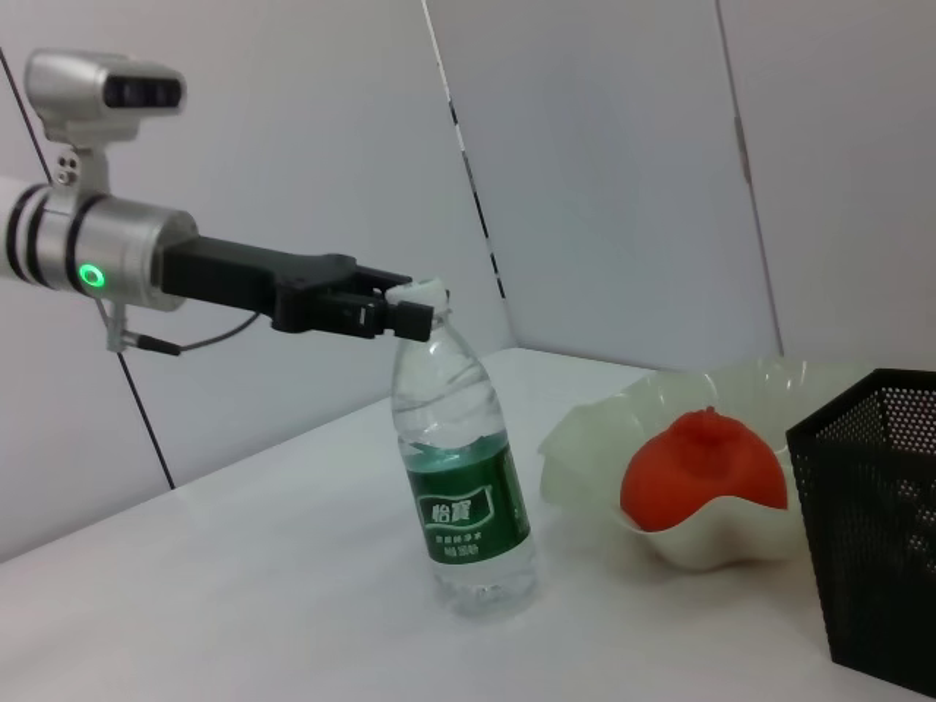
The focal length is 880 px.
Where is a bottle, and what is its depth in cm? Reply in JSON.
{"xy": [446, 408], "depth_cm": 46.8}
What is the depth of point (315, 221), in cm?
89.3
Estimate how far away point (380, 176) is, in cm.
91.9
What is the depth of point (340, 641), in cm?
51.1
